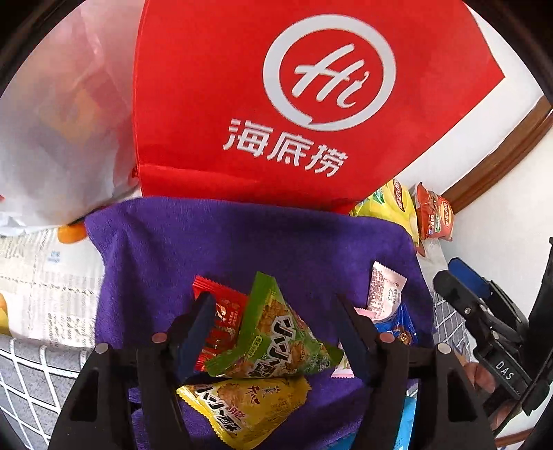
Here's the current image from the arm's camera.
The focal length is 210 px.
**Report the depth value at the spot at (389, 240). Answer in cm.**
Seen from the camera, the spot at (389, 240) lies at a depth of 25.5 centimeters.

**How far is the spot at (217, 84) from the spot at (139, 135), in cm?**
Measured in 3D, the distance from the spot at (217, 84) to the spot at (139, 135) is 6.4 centimeters.

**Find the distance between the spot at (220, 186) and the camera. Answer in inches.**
The distance from the camera to the spot at (220, 186) is 6.7 inches.

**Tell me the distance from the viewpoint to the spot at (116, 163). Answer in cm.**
The range from the camera to the spot at (116, 163) is 13.5 centimeters.

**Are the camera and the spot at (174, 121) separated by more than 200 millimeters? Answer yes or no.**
No.

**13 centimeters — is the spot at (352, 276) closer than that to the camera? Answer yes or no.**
No.

